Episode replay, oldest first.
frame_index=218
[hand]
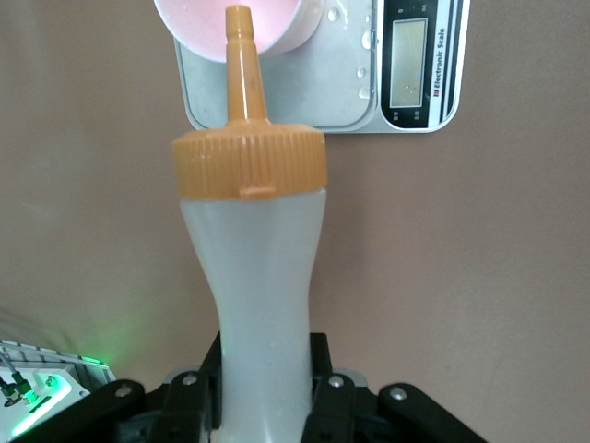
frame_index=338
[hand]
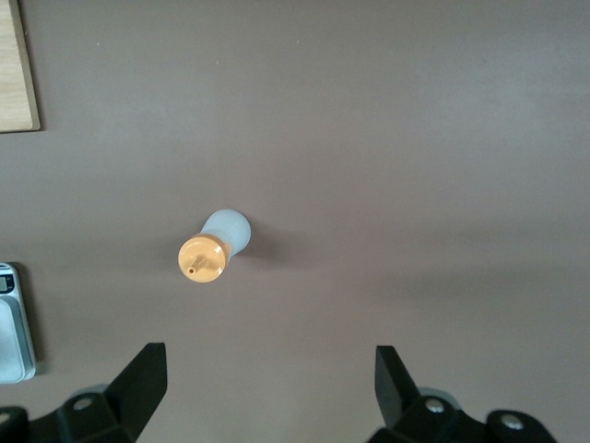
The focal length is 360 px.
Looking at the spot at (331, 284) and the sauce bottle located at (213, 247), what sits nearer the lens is the sauce bottle located at (213, 247).
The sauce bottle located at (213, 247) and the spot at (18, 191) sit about 0.390 m from each other.
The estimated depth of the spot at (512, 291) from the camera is 0.553 m.
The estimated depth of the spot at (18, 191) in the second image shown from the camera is 0.556 m.
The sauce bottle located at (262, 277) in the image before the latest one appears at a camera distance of 0.112 m.
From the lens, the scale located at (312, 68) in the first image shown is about 0.241 m away.
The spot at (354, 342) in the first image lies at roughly 0.366 m from the camera.
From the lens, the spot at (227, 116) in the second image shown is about 0.521 m away.
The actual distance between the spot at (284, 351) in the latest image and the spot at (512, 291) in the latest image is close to 0.374 m.
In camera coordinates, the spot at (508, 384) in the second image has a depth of 0.584 m.
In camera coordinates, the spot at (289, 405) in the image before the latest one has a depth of 0.121 m.
